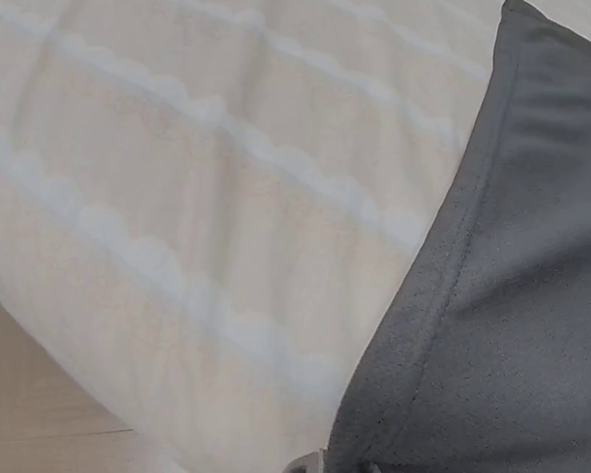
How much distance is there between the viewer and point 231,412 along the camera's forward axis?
131 millimetres

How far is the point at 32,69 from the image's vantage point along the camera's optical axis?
0.195 meters

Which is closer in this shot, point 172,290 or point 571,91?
point 172,290

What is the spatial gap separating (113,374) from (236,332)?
5.3cm

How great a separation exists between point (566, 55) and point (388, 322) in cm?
28.0

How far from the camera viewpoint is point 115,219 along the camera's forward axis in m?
0.156

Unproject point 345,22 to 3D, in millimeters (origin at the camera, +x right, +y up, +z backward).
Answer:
(32, 146, -243)

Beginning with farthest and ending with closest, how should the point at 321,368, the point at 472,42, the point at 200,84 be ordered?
the point at 472,42 → the point at 200,84 → the point at 321,368

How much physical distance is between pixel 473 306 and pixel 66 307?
0.541ft

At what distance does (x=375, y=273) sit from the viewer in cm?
15.6

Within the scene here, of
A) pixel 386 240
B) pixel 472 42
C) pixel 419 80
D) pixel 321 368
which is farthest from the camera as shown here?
pixel 472 42

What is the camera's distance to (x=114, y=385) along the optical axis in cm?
13.8

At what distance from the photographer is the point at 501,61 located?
24.6cm

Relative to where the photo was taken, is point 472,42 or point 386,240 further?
point 472,42

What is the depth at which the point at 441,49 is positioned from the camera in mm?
244

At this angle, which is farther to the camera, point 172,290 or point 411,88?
point 411,88

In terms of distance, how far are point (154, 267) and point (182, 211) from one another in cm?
2.6

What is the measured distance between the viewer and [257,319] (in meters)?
0.143

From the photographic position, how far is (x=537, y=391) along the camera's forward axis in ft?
0.412

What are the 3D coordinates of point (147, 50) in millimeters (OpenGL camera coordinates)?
(-86, 108, -206)

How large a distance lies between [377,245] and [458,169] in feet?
0.221

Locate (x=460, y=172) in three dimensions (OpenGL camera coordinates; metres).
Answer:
(0.083, 0.034, -0.184)
